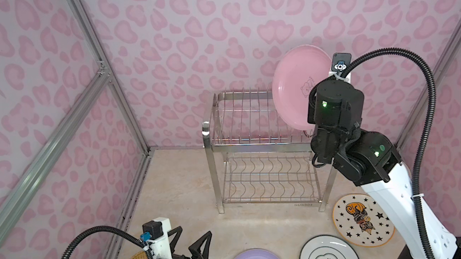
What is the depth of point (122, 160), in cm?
109.5
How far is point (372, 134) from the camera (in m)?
0.444
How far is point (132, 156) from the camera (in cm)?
117.7
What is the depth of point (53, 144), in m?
0.692
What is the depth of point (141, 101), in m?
1.078
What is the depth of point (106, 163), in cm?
98.5
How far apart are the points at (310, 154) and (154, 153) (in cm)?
70.1
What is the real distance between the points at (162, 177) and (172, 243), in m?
0.537
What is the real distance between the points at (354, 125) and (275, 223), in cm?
62.9
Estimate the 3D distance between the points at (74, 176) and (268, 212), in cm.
64.7
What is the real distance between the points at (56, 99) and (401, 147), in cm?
133.4
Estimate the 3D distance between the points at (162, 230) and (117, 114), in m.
0.706
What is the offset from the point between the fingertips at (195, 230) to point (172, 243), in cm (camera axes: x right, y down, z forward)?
-5.7, 3.4, 0.2
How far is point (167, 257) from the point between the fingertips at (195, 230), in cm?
11.1
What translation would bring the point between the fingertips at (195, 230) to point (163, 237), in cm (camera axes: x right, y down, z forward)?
-3.9, -1.0, -10.8
